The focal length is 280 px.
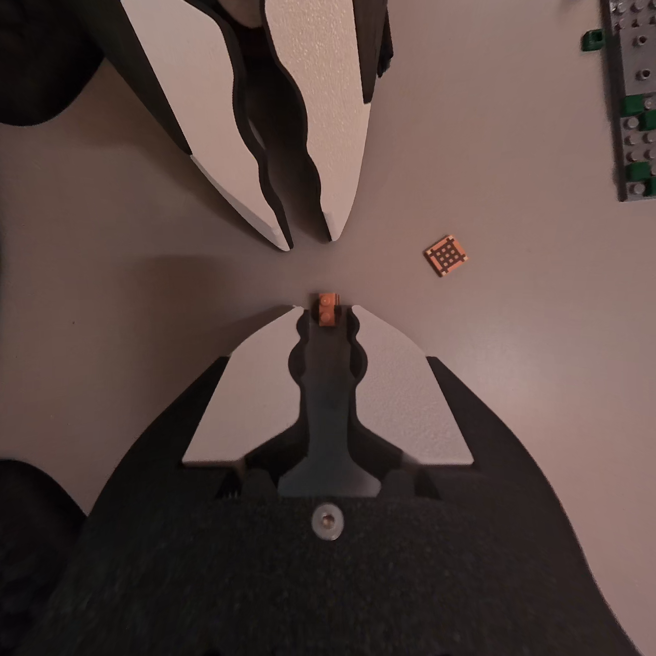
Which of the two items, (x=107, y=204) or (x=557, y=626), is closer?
(x=557, y=626)

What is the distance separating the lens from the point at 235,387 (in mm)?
83

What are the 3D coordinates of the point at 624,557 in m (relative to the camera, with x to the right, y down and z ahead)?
(0.148, 0.115, 0.137)

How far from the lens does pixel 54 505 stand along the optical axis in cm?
14.9

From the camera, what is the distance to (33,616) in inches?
5.40

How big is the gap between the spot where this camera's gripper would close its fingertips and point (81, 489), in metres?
0.172

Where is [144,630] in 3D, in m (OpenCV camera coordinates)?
(-0.026, 0.042, 0.038)

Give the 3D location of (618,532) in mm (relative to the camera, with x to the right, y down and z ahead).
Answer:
(145, 102, 138)

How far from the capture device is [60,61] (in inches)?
5.73

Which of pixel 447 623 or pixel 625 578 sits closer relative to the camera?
pixel 447 623

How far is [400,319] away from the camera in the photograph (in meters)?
0.146

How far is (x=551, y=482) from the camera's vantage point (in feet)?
0.459

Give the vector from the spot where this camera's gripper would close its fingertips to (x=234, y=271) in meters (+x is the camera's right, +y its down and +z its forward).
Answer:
(-0.051, -0.023, 0.008)

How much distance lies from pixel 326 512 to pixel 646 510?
18.9 cm

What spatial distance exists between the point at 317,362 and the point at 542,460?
0.412ft

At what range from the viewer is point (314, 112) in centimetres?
9.8

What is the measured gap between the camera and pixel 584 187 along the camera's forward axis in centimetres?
14.0

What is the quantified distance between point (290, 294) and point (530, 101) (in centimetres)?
15.8

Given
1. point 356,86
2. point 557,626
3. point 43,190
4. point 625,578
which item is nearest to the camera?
point 557,626

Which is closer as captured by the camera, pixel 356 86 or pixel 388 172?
pixel 356 86

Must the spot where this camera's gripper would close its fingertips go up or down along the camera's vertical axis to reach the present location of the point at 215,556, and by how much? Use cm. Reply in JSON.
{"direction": "down", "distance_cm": 4.6}

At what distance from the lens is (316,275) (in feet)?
0.489

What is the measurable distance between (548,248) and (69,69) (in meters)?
0.272

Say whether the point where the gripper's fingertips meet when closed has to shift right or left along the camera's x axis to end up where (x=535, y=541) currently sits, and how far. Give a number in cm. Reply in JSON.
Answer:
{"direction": "right", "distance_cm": 3.8}

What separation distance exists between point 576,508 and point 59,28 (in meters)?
0.360

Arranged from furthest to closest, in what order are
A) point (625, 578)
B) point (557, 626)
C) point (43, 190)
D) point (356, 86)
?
point (43, 190) > point (625, 578) > point (356, 86) > point (557, 626)

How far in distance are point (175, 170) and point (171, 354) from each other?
0.339ft
